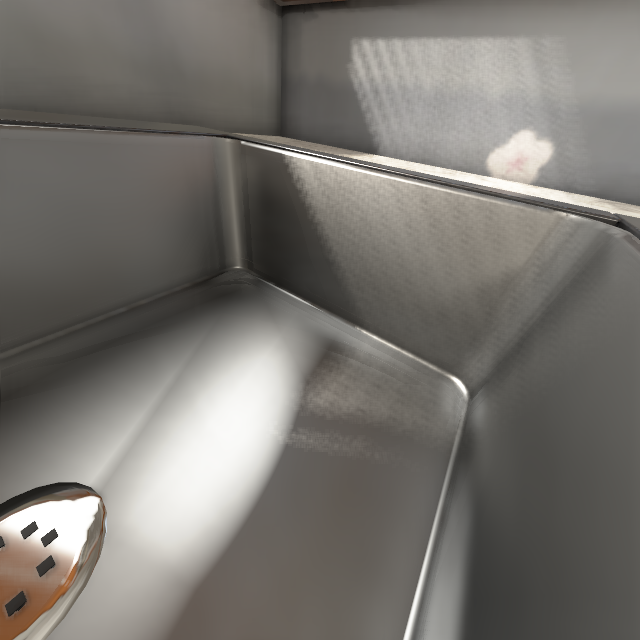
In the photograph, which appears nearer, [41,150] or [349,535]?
[349,535]

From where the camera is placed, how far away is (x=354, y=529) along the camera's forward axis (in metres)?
0.16

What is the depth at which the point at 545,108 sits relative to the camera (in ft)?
1.02

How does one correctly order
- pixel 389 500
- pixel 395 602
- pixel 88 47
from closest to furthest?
pixel 395 602, pixel 389 500, pixel 88 47

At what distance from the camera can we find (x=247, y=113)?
0.46m

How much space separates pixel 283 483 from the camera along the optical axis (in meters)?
0.18

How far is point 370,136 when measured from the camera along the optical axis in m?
0.44

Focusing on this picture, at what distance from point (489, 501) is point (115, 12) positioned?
1.893 feet

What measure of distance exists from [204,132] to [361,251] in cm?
24.2

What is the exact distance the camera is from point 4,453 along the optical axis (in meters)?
0.17

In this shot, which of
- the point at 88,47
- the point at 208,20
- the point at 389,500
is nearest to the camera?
the point at 389,500

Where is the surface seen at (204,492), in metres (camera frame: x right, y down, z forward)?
(-0.080, 0.119, 0.169)

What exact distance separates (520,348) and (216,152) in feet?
1.27

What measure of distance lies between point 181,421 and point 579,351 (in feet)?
0.88

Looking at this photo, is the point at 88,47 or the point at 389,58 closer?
the point at 88,47

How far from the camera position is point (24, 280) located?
0.727 ft

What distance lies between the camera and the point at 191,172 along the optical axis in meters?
0.29

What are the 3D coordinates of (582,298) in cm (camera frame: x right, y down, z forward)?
(15.5, -1.3, 14.4)

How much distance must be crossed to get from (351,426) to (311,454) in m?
0.04

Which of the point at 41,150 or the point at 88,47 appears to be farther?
the point at 88,47

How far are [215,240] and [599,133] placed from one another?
20.09 inches

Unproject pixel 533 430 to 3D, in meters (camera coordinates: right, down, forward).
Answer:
(0.108, 0.056, 0.124)

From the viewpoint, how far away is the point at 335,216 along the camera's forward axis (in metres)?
0.27
